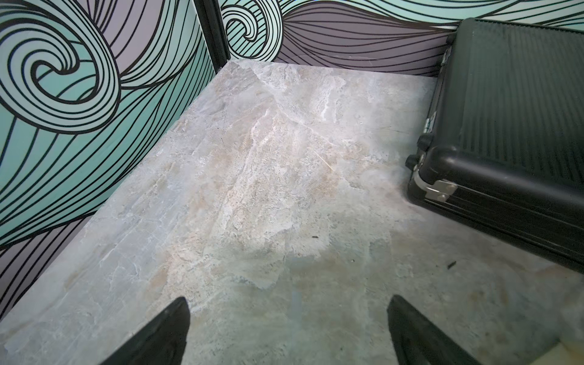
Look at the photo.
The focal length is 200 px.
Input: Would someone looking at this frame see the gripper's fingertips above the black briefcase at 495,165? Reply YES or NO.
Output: NO
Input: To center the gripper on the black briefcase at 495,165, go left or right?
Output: right
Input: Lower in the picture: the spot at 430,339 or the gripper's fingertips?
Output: the spot at 430,339
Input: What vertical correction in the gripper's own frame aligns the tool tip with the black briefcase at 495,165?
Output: 0.036 metres up
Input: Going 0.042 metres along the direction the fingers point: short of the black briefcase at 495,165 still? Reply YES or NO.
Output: YES
